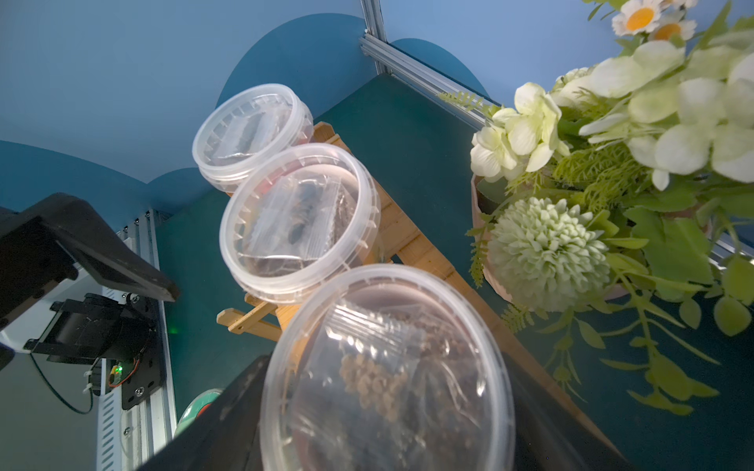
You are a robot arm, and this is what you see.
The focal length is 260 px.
**Question:** How far to the left or right of where the gripper is pointing is the lid at pixel (299, 224)?
**Answer:** Left: 34 millimeters.

**Question:** If the end effector travels 80 millimeters straight along where it's pointed, does it stop short of the lid at pixel (299, 224)? Return a boolean.
**Answer:** False

**Question:** In the wrist camera's image, what's the vertical gap between the lid at pixel (299, 224) and the gripper's pointing direction?
**Answer:** Up: 37 millimeters.

